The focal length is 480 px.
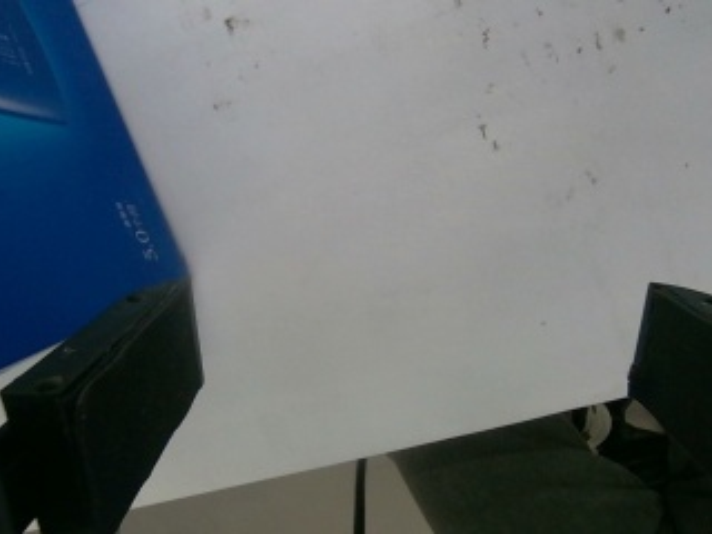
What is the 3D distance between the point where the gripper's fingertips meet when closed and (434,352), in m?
0.17

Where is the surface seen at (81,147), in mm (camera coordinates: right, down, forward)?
(-131, -57, 231)

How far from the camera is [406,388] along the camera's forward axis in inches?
11.06

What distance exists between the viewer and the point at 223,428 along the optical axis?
0.30m

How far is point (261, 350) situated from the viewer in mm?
290

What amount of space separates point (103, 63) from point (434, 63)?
7.19 inches

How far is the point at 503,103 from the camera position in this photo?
24.2 cm

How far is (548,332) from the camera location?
0.26 meters

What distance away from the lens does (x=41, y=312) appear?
184 millimetres

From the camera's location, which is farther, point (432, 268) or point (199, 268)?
point (199, 268)

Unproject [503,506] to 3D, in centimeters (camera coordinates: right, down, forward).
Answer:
(12.0, 19.4, 38.7)

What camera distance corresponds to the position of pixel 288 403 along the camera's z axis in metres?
0.29

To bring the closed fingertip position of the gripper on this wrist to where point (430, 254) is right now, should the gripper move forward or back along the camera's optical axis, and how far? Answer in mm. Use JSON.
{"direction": "forward", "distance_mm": 151}

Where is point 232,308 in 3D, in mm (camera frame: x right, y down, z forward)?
(-73, 24, 287)

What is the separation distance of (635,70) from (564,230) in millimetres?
83

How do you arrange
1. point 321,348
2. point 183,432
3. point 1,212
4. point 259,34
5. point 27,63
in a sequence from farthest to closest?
point 183,432, point 321,348, point 259,34, point 27,63, point 1,212

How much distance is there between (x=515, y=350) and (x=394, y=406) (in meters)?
0.08

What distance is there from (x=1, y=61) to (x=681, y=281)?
33.4 centimetres

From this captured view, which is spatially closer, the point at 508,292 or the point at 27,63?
the point at 27,63

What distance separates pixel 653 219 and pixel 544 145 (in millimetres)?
67

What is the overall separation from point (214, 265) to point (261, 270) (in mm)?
28

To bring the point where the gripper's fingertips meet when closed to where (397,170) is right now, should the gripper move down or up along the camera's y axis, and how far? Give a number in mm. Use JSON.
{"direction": "up", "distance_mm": 58}

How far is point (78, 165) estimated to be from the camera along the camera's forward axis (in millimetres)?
225

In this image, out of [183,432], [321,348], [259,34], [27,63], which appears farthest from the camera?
[183,432]

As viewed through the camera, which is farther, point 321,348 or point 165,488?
point 165,488

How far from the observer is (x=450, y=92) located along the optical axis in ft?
0.80

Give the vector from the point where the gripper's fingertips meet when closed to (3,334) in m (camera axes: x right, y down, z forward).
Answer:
(-0.134, 0.017, 0.055)
